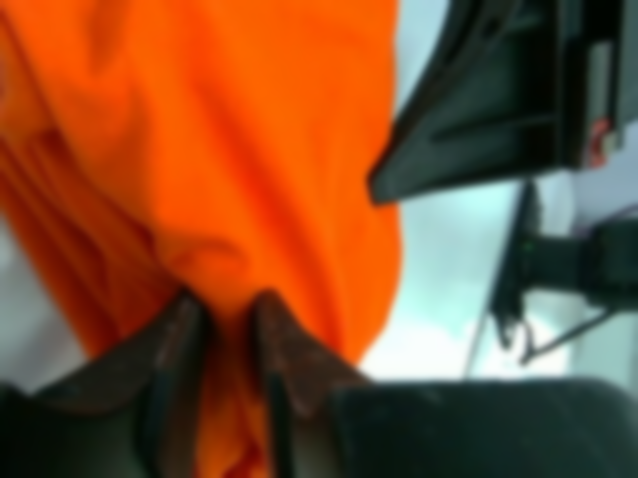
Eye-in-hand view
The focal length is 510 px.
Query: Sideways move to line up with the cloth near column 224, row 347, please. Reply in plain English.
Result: Measured sideways from the fingers, the position of the cloth near column 224, row 347 is 0.002 meters left.
